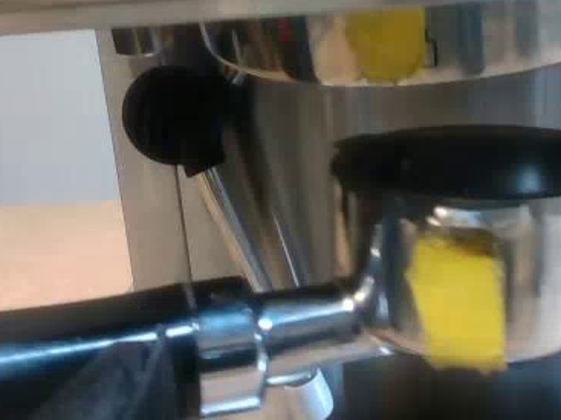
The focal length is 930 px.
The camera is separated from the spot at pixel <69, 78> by 34 inches.
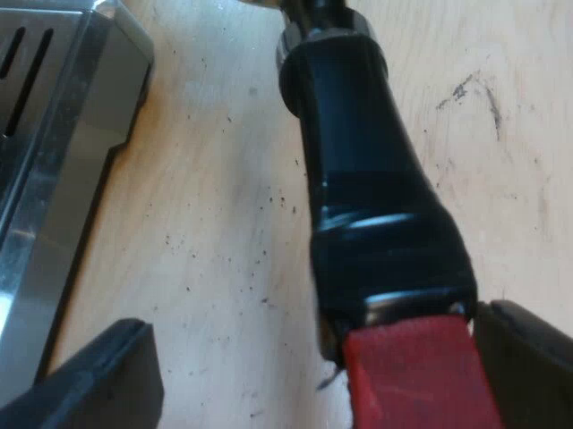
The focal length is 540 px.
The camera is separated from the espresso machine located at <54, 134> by 10 inches.
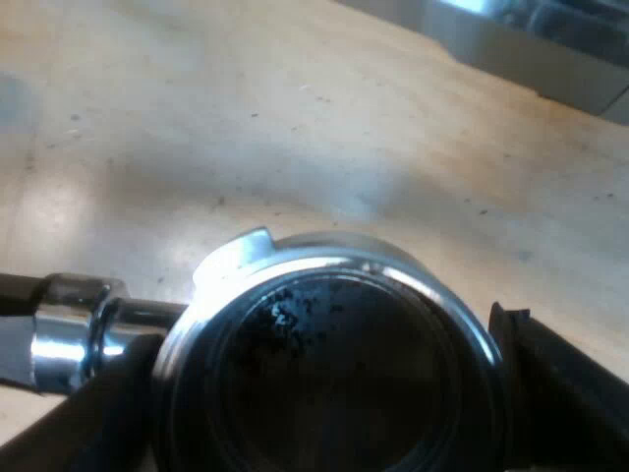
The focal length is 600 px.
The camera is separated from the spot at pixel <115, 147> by 11 inches.
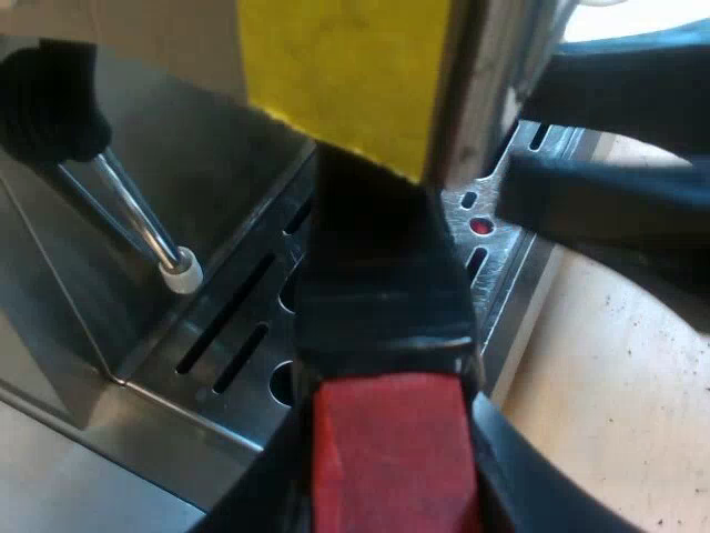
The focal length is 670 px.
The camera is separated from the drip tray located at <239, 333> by 10 inches.
